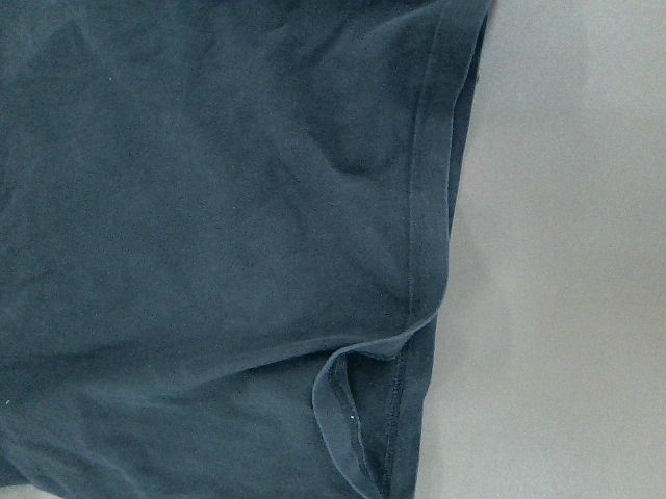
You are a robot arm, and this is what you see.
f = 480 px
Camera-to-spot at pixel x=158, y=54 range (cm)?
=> 31.6 cm
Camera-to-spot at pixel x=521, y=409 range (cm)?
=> 28.8 cm
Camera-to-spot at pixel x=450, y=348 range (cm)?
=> 29.4 cm
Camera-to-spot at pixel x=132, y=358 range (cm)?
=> 33.0 cm
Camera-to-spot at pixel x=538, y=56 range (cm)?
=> 27.2 cm
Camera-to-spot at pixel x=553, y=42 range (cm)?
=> 27.0 cm
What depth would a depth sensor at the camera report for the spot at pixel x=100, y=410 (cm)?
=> 33.7 cm
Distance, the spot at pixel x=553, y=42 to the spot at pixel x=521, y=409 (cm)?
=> 21.4 cm
